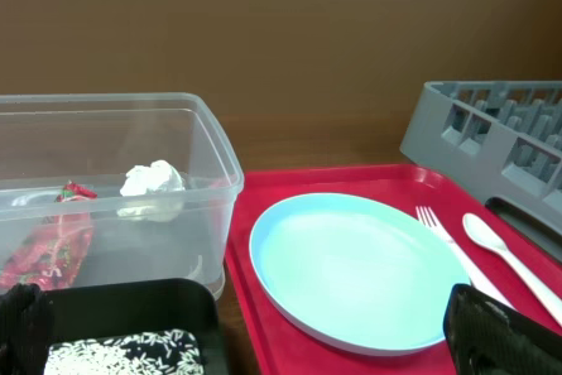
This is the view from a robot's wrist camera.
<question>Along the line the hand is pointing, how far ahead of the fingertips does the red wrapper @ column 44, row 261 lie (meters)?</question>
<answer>Around 0.129 meters forward.</answer>
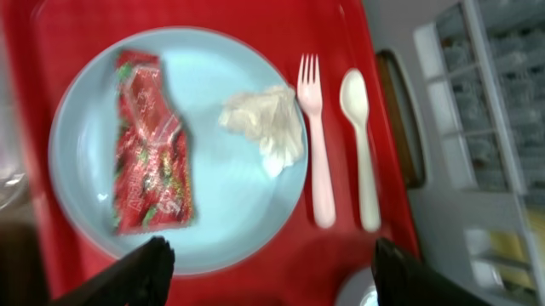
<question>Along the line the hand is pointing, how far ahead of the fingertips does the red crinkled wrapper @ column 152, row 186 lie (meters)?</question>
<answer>Around 0.101 meters forward.</answer>
